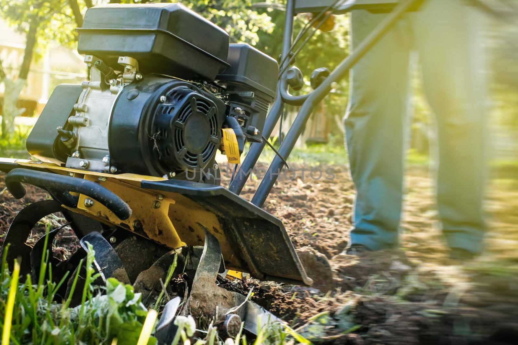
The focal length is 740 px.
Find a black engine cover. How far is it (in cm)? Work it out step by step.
Pixel: (165, 127)
Edges: (108, 135), (222, 121)
Span in pixels = √((222 − 108)² + (135 − 121)²) = 115 px
Actual span ≈ 17.4 cm
Depth = focal length × actual span / span in pixels = 740 × 17.4 / 115 = 112.0 cm
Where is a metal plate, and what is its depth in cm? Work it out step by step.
Pixel: (233, 231)
Edges: (143, 181), (310, 280)
Span in pixels = √((310 − 143)² + (280 − 181)²) = 194 px
Actual span ≈ 29.9 cm
Depth = focal length × actual span / span in pixels = 740 × 29.9 / 194 = 114.1 cm
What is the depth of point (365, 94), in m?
1.60
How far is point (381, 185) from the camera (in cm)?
158.4
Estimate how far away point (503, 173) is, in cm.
95.1
